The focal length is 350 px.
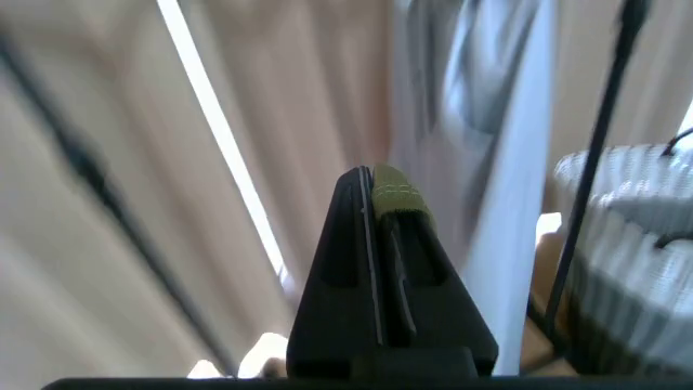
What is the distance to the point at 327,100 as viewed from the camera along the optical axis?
65.1 centimetres

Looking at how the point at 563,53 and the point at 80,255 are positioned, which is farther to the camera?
the point at 563,53

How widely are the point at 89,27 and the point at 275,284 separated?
62.2 cm

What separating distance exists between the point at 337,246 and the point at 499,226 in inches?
10.06

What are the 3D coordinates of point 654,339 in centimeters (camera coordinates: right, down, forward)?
(57.4, 27.4, 66.1)

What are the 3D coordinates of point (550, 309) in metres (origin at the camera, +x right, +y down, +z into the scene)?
(0.519, 0.296, 0.903)

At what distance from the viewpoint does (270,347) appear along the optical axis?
3.461 feet

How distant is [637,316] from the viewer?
662mm

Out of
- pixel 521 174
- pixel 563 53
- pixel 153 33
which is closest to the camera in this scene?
pixel 521 174

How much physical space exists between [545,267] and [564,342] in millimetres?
255

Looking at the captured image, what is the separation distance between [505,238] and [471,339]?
0.895 feet

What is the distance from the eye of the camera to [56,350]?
0.772 metres

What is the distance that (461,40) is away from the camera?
0.273 metres

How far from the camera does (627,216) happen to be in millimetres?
828

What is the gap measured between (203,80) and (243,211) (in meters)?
0.275

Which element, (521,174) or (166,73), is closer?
(521,174)

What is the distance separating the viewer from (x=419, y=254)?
0.309 ft

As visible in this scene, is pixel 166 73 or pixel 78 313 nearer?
pixel 166 73

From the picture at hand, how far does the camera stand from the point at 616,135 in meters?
1.046

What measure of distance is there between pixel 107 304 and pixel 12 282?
171mm

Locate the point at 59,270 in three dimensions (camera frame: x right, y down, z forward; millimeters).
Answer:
(-558, 146, 666)

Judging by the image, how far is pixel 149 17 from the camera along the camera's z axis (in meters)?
0.493

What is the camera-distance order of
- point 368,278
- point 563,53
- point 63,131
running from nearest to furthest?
point 368,278 < point 63,131 < point 563,53
